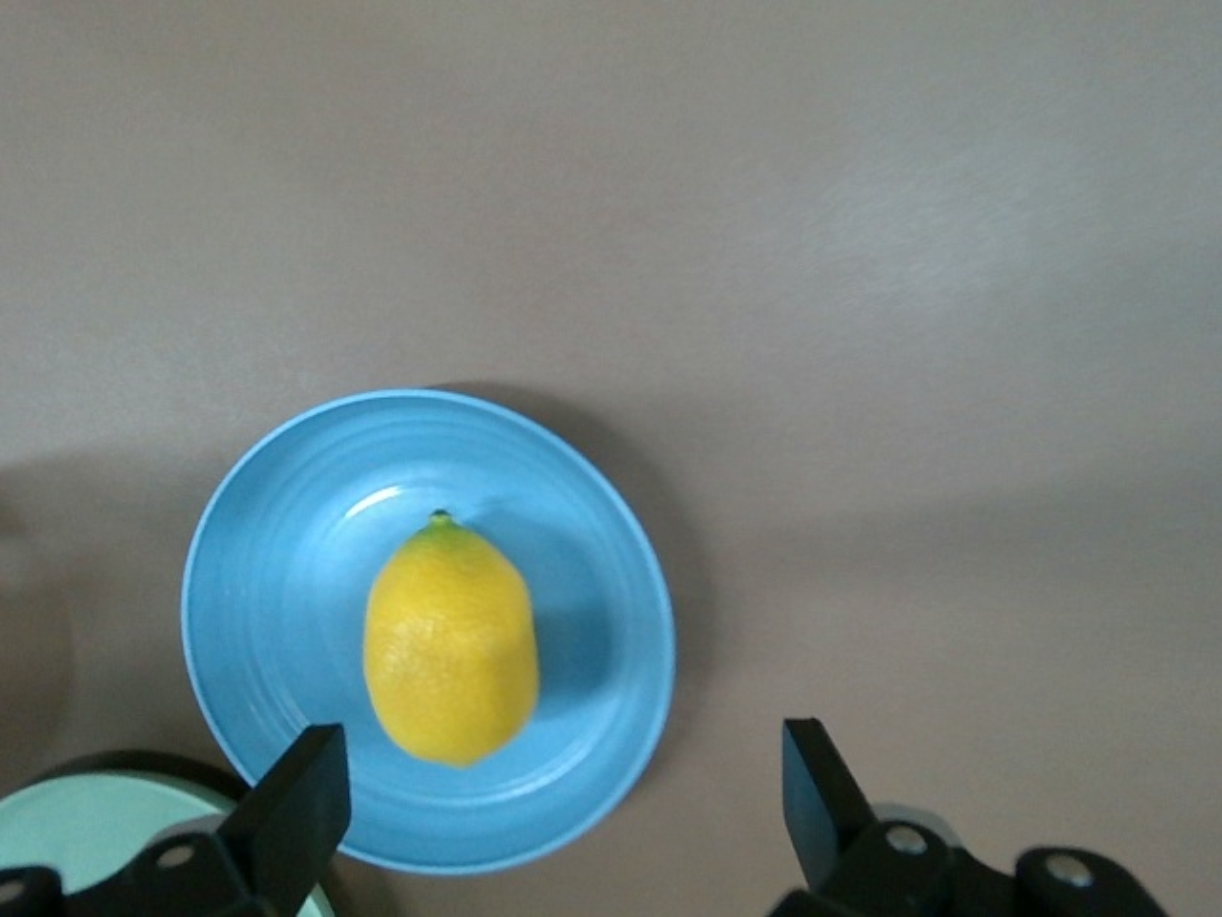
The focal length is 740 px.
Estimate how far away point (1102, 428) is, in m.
0.27
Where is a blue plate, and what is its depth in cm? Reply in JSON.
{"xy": [573, 574], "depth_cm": 29.0}
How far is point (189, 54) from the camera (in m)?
0.29
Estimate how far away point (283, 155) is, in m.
0.29
